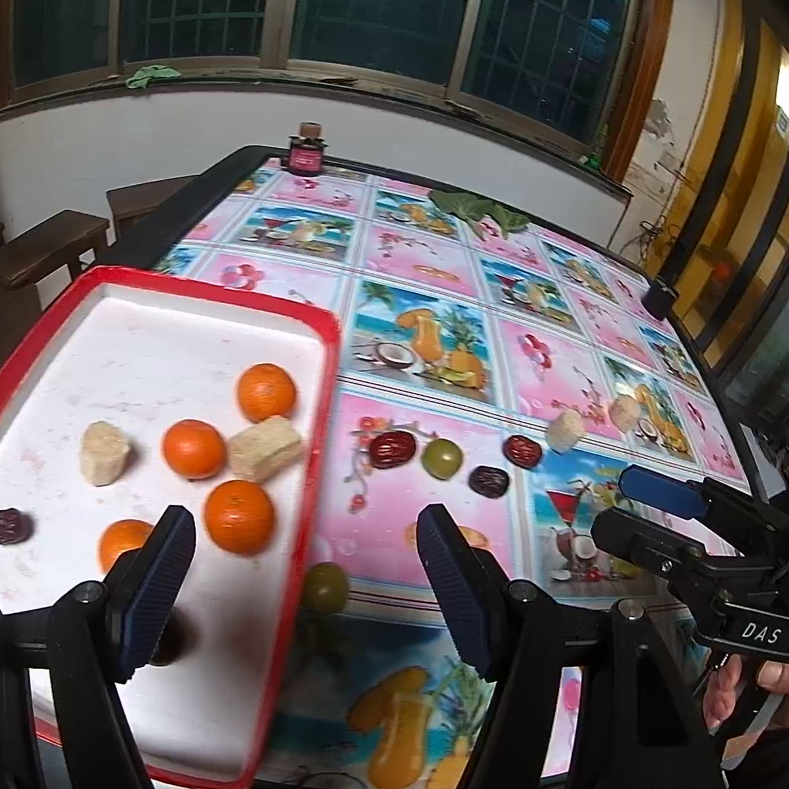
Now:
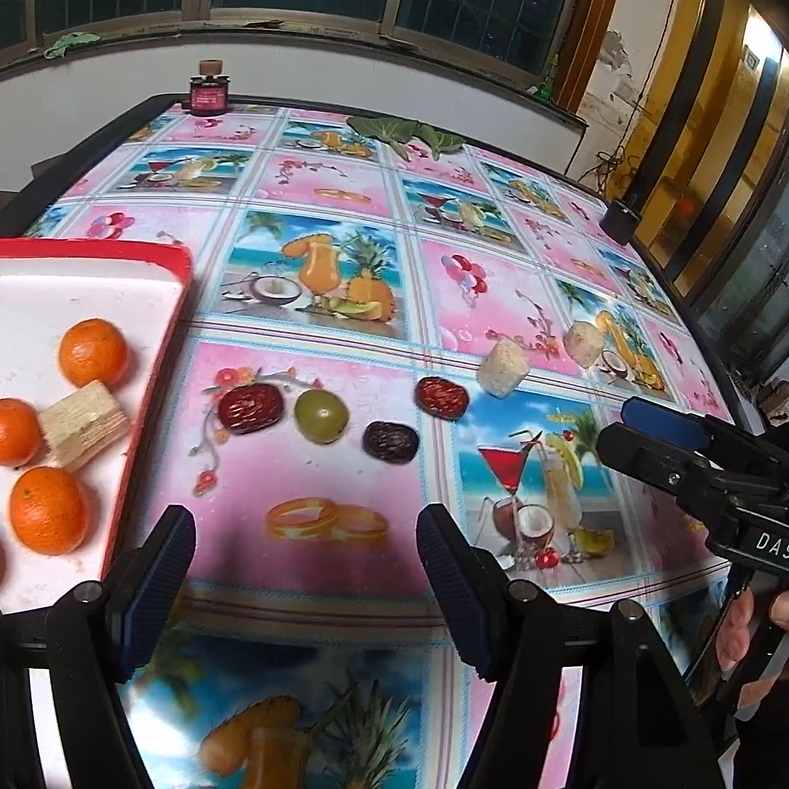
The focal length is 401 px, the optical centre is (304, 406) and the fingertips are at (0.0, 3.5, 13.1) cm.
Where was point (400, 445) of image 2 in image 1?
[499, 484]
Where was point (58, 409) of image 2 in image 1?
[251, 434]
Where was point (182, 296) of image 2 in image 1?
[331, 354]
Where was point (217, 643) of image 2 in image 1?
[369, 626]
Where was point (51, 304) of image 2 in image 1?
[204, 341]
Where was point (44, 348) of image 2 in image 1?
[206, 379]
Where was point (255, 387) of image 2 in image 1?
[397, 433]
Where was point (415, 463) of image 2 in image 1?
[504, 498]
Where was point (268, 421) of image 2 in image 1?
[404, 460]
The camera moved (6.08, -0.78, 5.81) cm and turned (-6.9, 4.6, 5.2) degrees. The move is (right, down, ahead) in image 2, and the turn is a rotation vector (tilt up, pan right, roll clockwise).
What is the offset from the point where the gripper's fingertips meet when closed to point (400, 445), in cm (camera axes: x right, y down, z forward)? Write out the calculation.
Same point in image 1: (499, 484)
Lens distortion: too large to triangulate
Depth by eye ≈ 18.3 cm
Right of the camera = (x - centre x) * depth / focal length = (400 - 304) * 18.3 / 401 = 4.4 cm
Down from the camera = (y - centre y) * depth / focal length = (445 - 406) * 18.3 / 401 = 1.8 cm
Offset = (right, down, depth) - fingertips = (4.4, 1.8, 18.3) - (0.0, 3.5, 13.1) = (4.4, -1.7, 5.2) cm
Between the fingers? no
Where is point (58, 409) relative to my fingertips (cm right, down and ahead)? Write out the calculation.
Same point in image 1: (251, 434)
Lens distortion: too large to triangulate
Depth by eye ≈ 14.7 cm
Right of the camera ≈ -10.4 cm
Down from the camera ≈ 0.1 cm
Offset = (right, down, depth) - fingertips = (-10.4, 0.1, 14.7) - (0.0, 3.5, 13.1) = (-10.4, -3.4, 1.6) cm
Between the fingers? no
